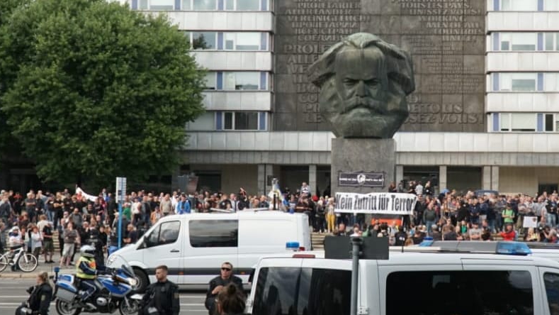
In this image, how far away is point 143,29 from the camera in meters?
59.6

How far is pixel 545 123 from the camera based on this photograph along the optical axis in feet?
218

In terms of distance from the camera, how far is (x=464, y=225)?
3869 centimetres

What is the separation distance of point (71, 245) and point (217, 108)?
1321 inches

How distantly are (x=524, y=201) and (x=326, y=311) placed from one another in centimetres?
3273

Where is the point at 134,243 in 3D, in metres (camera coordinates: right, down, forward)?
(-3.89, 2.33, 29.94)

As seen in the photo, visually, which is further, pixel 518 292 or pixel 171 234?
pixel 171 234

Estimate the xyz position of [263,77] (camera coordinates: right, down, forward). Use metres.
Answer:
(-0.93, -4.91, 68.53)

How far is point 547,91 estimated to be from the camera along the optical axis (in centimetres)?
6616

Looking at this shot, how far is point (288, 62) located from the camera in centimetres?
6868

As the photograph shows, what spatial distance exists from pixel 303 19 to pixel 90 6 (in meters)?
14.4

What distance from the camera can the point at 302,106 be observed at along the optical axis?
2707 inches

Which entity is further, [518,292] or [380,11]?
[380,11]

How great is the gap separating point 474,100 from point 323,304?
58.5 meters

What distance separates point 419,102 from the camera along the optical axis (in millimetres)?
67130

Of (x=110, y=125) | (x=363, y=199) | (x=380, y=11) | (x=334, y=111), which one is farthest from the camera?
(x=380, y=11)

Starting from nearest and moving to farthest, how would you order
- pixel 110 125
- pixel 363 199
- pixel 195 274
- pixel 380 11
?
pixel 363 199 < pixel 195 274 < pixel 110 125 < pixel 380 11

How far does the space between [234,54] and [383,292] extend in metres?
59.3

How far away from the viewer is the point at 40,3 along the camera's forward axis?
58993mm

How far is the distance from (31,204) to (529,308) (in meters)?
32.9

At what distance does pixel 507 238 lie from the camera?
31.7 meters

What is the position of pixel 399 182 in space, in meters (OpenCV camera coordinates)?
(6.94, 1.44, 62.95)

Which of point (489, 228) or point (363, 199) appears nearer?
point (363, 199)
